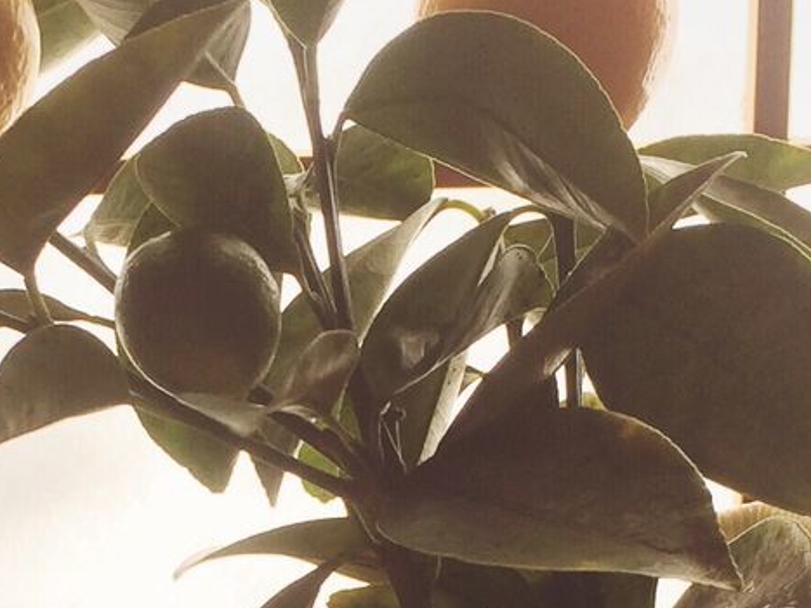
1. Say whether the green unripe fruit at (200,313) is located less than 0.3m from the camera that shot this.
Nope.
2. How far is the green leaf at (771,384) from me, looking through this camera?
0.539m.
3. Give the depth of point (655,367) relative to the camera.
0.551m.
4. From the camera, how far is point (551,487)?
0.540m.
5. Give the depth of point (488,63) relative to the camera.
0.533m.
